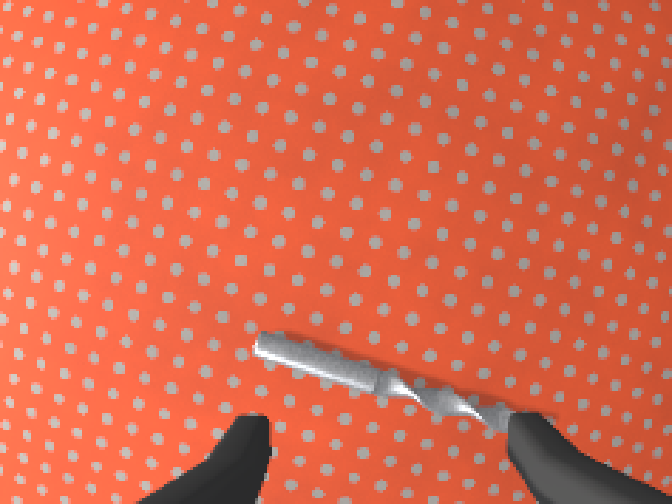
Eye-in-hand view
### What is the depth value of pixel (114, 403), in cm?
25.5

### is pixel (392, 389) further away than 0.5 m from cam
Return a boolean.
false

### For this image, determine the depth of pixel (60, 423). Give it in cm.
25.6

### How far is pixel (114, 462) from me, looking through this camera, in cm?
25.7

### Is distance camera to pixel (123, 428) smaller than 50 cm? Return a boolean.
true

